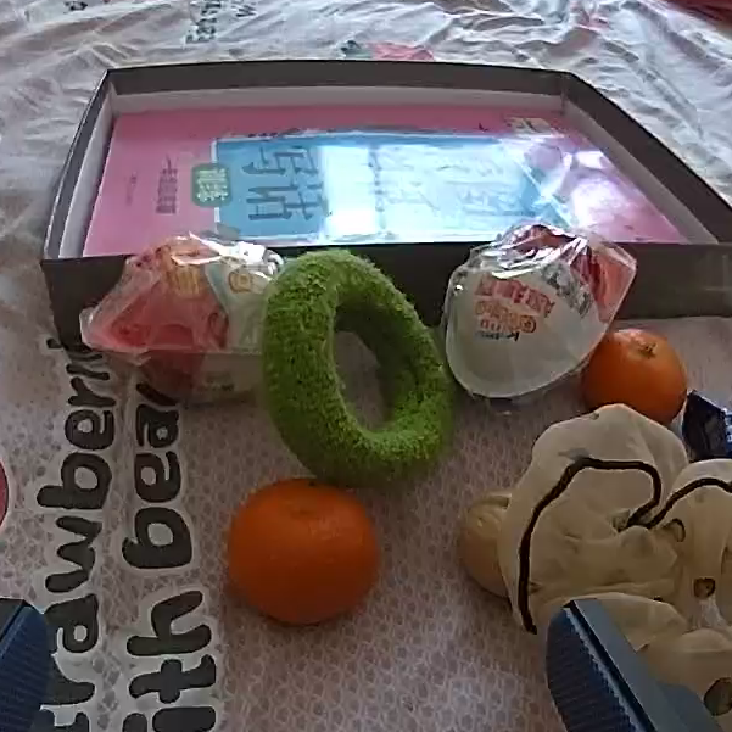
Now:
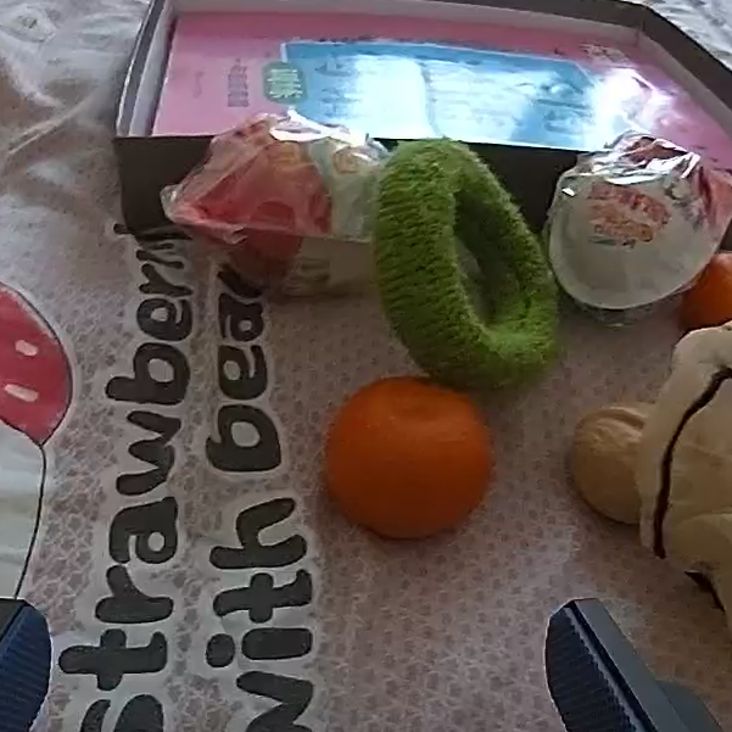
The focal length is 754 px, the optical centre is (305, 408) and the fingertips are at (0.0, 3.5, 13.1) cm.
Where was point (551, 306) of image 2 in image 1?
[441, 399]
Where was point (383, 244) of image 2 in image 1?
[267, 360]
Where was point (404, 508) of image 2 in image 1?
[294, 599]
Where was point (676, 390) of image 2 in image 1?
[530, 484]
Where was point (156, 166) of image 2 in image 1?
[82, 283]
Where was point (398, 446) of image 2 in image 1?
[286, 544]
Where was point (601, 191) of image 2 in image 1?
[486, 287]
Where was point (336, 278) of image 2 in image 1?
[240, 387]
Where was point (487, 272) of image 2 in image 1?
[386, 367]
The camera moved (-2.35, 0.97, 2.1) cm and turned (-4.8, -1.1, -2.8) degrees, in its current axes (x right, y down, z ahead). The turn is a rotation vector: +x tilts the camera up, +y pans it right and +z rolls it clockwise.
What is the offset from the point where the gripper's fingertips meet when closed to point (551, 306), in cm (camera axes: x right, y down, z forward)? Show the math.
In image 1: (441, 399)
Lens distortion: too large to triangulate
Depth by eye ≈ 20.8 cm
Right of the camera ≈ 7.1 cm
Down from the camera ≈ -2.9 cm
From the fingertips = (right, down, depth) - fingertips = (7.1, -2.9, 20.8) - (0.0, 3.5, 13.1) = (7.1, -6.4, 7.7) cm
Would closing now pinch that exact spot? no
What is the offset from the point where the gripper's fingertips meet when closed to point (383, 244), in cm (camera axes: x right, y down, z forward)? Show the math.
In image 1: (267, 360)
Lens distortion: small
With the camera's turn undone = (267, 360) rotated by (4.8, 1.1, 2.8) degrees = (285, 295)
Shift in x = 285 - 383 = -98 px
Pixels from centre = 285 - 305 = -20 px
Depth = (focal length · move right - pixels from centre · move ahead) / shift = (754 · (-2.35) - (-20) · 2.1) / (-98) = (-1771.9 - (-42)) / (-98) = -1729.9 / (-98) = 17.7 cm
Right of the camera = (x - centre x) · depth / focal length = (383 - 305) · 17.7 / 754 = 1.8 cm
Down from the camera = (y - centre y) · depth / focal length = (244 - 408) · 17.7 / 754 = -3.8 cm
From the fingertips = (right, down, depth) - fingertips = (1.8, -3.8, 17.7) - (0.0, 3.5, 13.1) = (1.8, -7.3, 4.6) cm
Would closing now pinch that exact spot? no
